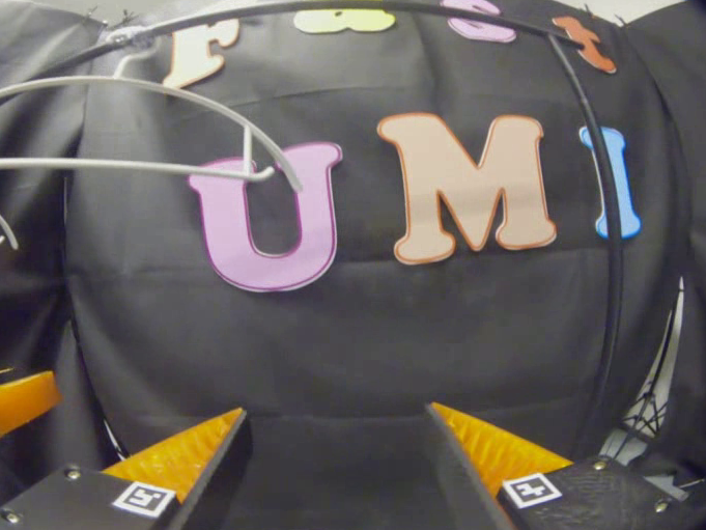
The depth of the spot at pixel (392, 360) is 59.4 centimetres.
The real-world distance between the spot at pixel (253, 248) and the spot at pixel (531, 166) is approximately 57.9 centimetres.
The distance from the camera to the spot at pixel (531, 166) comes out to 57.1 centimetres.
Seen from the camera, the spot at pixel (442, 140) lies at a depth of 56.0 centimetres.
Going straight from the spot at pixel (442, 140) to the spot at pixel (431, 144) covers 2.4 centimetres.
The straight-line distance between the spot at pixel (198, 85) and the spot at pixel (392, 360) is 78.4 centimetres.
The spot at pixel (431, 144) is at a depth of 56.1 centimetres.
